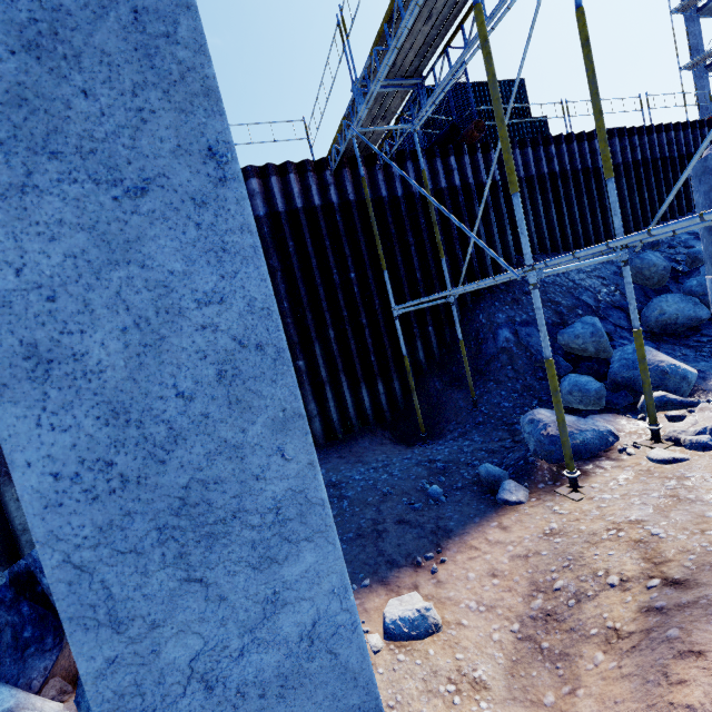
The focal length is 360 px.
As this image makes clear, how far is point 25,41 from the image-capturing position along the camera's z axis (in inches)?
28.5

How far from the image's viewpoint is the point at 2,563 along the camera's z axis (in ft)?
14.9

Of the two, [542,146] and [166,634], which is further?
[542,146]

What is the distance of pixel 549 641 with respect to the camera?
9.50ft

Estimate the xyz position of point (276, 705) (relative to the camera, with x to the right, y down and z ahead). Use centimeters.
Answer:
(-20, 87, 89)

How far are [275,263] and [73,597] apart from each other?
30.1 ft

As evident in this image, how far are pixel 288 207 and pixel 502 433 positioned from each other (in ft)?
25.3

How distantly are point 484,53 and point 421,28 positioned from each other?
10.4 feet

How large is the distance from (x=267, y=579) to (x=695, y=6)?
142 feet

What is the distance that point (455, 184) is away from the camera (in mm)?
10914

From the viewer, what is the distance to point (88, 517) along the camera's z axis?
765 millimetres

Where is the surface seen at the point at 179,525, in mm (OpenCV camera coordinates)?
(-405, 390, 818)

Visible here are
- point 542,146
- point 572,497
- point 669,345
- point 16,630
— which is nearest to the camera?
point 16,630

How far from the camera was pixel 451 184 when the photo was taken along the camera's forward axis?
1096 centimetres

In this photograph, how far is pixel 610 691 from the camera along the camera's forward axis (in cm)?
222

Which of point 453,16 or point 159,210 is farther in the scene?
point 453,16

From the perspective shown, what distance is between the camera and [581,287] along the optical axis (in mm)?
10578

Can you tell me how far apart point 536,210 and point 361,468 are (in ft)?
33.8

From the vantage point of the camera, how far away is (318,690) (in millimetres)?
918

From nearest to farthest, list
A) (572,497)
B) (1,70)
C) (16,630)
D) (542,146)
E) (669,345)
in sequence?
(1,70) → (16,630) → (572,497) → (669,345) → (542,146)

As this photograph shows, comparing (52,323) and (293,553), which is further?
(293,553)

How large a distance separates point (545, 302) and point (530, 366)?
8.55 ft

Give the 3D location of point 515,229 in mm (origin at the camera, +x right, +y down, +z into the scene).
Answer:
(5227, -4134, 11656)
